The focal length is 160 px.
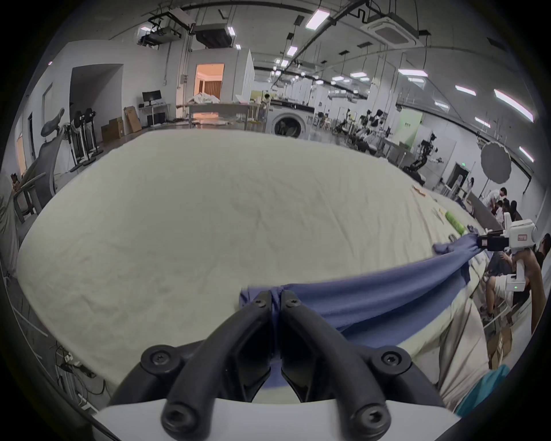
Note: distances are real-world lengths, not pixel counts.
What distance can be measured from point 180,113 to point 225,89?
1984mm

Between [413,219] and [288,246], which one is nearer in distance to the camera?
[288,246]

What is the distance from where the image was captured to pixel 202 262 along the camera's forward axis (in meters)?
0.214

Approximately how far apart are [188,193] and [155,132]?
0.906 m

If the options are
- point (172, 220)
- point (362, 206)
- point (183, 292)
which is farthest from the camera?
point (362, 206)

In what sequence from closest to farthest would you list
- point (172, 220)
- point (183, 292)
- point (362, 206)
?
point (183, 292), point (172, 220), point (362, 206)

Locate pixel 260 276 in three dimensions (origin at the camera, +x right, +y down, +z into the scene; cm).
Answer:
(-2.1, 7.8, 21.7)

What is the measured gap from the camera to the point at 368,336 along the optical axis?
12.6cm

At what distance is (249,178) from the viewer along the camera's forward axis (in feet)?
1.403

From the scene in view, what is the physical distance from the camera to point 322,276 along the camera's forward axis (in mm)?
233

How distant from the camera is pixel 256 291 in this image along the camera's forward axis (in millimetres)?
197

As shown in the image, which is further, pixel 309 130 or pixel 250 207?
pixel 309 130

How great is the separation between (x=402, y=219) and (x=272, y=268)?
1.497 feet

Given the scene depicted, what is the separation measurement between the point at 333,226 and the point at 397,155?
6.464 m

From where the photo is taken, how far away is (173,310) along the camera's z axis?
152 millimetres

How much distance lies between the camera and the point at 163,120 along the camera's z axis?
157.27 inches

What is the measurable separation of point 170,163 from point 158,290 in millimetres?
441

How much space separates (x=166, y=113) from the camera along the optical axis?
4201 mm

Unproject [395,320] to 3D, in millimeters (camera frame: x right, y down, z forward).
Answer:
(146, 122, 138)

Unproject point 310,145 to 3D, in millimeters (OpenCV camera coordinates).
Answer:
(206, -454, 896)

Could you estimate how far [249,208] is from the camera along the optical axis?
0.328 m

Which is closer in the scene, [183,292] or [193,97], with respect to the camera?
[183,292]

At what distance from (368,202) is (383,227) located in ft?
0.382
